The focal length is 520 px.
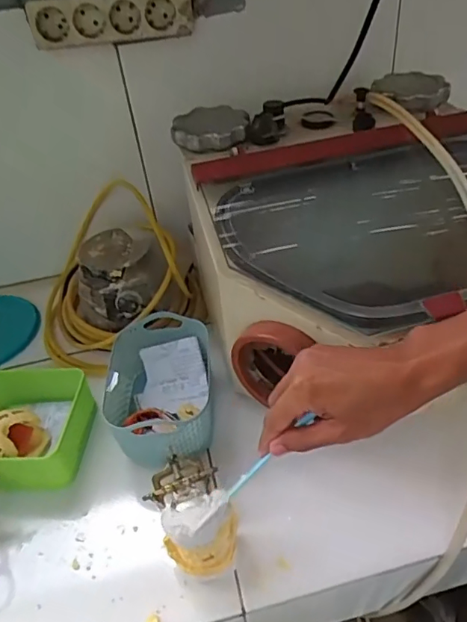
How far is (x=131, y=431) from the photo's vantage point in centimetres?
54.3

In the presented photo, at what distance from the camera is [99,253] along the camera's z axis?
0.739 meters

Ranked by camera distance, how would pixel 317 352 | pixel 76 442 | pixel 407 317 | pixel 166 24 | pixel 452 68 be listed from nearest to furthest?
pixel 317 352
pixel 407 317
pixel 76 442
pixel 166 24
pixel 452 68

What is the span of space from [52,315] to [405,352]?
22.22 inches

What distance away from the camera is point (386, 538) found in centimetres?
50.6

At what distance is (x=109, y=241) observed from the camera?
756 mm

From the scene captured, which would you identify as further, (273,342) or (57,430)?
(57,430)

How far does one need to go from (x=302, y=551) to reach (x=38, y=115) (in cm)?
80.4

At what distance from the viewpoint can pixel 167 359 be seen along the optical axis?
0.672m

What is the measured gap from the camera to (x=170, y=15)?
2.175ft

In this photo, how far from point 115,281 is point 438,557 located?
50.7 centimetres

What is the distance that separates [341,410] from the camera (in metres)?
0.378

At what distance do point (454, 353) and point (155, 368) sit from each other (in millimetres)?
402

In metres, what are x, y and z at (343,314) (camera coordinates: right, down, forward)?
(0.102, 0.004, 0.482)

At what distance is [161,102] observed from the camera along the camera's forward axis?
34.28 inches

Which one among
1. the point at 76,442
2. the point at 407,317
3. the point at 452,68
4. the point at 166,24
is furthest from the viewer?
the point at 452,68

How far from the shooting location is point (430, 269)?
0.737 meters

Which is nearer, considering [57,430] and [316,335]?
[316,335]

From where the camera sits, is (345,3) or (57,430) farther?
(345,3)

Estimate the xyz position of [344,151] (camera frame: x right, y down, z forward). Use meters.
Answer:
(0.128, -0.184, 0.599)

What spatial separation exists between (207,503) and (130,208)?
1.596 feet

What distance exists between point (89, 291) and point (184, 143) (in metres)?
0.243

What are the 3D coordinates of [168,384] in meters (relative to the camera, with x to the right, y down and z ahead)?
(-0.083, 0.095, 0.669)
